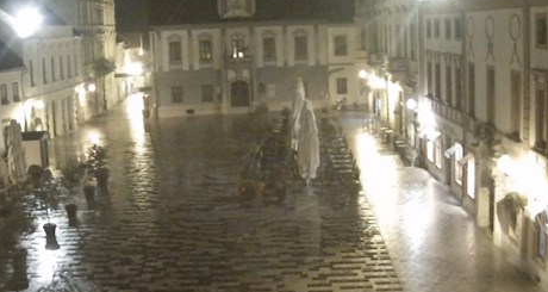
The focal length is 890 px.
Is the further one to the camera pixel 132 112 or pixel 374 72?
pixel 132 112

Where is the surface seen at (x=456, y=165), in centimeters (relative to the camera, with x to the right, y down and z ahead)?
(659, 69, 3238)

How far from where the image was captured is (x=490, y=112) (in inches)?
1069

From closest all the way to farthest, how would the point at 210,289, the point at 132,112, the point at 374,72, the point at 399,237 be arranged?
the point at 210,289
the point at 399,237
the point at 374,72
the point at 132,112

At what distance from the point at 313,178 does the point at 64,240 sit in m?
11.7

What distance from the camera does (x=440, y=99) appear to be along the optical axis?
35.6 metres

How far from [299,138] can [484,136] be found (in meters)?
9.17

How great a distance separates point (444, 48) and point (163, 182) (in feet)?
41.9

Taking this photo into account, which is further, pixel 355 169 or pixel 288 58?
pixel 288 58

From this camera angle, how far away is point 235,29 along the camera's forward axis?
70.4 meters

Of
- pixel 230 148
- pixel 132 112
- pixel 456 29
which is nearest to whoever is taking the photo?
pixel 456 29

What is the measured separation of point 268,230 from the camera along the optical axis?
28.2m

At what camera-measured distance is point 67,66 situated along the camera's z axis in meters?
62.6

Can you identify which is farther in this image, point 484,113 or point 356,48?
point 356,48

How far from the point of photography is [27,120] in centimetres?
5134

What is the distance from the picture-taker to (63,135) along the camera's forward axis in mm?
58658

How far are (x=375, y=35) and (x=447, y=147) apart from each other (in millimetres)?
28525

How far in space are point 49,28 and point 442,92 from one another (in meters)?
31.5

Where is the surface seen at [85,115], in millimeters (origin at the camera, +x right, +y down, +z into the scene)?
(-14400, -2364, 67615)

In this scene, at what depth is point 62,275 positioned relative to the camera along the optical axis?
2337cm

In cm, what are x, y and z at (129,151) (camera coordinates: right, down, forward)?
(-782, 32, 4793)

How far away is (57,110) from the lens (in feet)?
193

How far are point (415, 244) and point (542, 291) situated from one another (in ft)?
17.7
